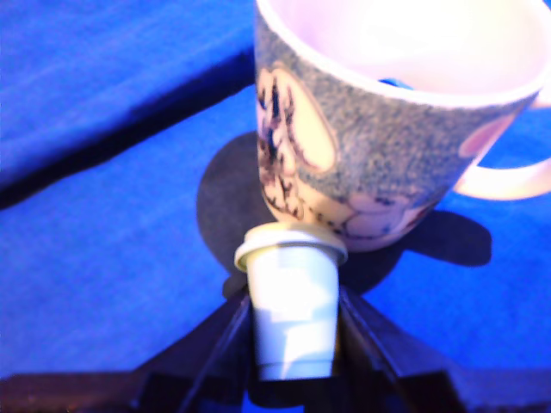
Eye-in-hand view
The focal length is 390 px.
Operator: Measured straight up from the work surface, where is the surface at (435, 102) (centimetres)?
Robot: It's 7.7 centimeters up.
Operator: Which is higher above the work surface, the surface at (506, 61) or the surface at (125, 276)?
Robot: It's the surface at (506, 61).
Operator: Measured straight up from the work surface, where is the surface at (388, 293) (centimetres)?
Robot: It's 0.0 centimeters up.
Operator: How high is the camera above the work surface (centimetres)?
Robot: It's 13.1 centimeters up.
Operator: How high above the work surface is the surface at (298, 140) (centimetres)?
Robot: It's 5.1 centimeters up.
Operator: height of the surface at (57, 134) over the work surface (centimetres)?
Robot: Its height is 1.7 centimeters.
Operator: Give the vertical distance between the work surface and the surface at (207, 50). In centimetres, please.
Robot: Its height is 2.1 centimeters.
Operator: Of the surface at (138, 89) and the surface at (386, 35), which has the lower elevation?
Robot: The surface at (138, 89) is lower.
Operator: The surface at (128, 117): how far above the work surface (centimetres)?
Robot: It's 1.5 centimeters up.
